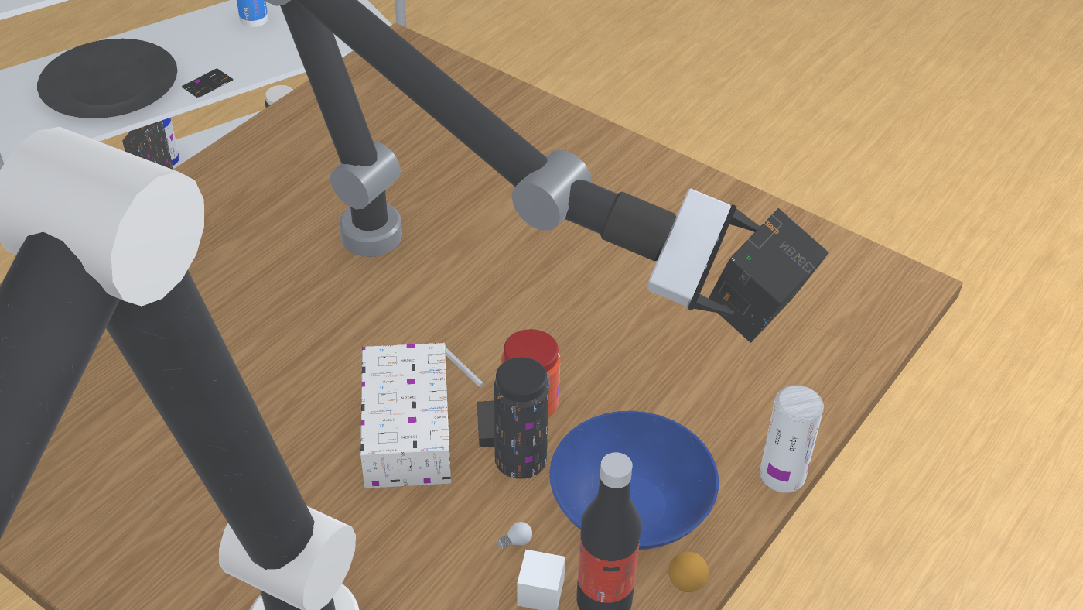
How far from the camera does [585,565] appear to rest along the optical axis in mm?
1350

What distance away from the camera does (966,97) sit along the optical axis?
10.248ft

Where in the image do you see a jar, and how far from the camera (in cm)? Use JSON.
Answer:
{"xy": [521, 417], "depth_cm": 145.4}

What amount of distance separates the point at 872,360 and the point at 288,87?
161.1 cm

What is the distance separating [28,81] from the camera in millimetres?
2586

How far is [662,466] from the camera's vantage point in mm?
1538

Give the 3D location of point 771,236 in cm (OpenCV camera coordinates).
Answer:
(23.8, -7.1, 137.8)

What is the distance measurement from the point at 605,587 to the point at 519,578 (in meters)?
0.095

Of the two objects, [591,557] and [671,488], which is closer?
[591,557]

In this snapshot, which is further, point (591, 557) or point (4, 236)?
point (591, 557)

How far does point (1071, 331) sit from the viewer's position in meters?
2.586

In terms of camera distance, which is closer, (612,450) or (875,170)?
(612,450)

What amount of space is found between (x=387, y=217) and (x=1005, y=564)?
1.187 metres

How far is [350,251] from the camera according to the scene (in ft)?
5.904

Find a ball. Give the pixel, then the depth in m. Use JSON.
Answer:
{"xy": [688, 571], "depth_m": 1.406}

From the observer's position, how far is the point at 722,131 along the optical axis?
3018mm

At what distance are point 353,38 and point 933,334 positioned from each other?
1470 millimetres

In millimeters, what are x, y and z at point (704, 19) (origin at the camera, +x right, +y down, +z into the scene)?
(409, -716, 3340)

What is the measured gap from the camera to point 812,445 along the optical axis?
1480 mm
